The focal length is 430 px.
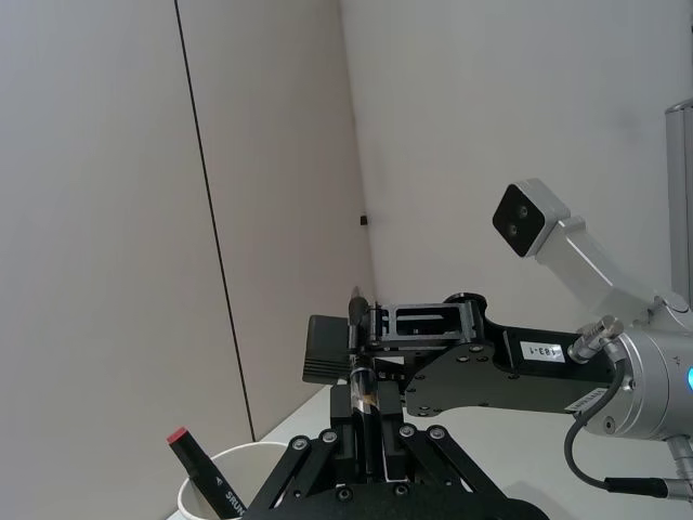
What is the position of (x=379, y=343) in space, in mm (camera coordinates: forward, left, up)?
(180, -13, -38)

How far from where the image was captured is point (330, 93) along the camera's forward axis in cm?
74.9

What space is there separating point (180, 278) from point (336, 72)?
19.36 inches

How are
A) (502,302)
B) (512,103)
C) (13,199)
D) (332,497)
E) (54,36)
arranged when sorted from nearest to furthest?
(332,497) → (13,199) → (54,36) → (512,103) → (502,302)

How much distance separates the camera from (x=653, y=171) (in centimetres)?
61.4

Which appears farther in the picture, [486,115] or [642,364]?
[486,115]

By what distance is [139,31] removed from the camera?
430 mm

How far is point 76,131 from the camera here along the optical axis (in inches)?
14.79

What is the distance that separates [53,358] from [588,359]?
388 mm

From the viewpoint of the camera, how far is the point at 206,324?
1.618 feet

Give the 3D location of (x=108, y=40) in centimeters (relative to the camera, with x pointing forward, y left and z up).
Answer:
(40.3, 22.8, 20.4)

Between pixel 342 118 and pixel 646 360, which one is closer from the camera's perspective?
pixel 646 360

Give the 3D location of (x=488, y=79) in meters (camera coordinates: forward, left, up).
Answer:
(0.694, -0.230, 0.285)

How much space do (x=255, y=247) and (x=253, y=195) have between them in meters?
0.07

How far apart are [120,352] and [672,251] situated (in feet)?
2.37

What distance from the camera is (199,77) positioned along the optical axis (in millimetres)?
498

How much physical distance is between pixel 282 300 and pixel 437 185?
352 millimetres

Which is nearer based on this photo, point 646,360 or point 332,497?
point 332,497

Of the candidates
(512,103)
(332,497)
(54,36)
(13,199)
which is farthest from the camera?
(512,103)

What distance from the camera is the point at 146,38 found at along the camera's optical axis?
17.27 inches

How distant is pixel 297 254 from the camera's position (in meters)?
0.66

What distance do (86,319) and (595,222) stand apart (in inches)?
27.16

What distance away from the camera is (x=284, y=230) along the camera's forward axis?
63.2 cm
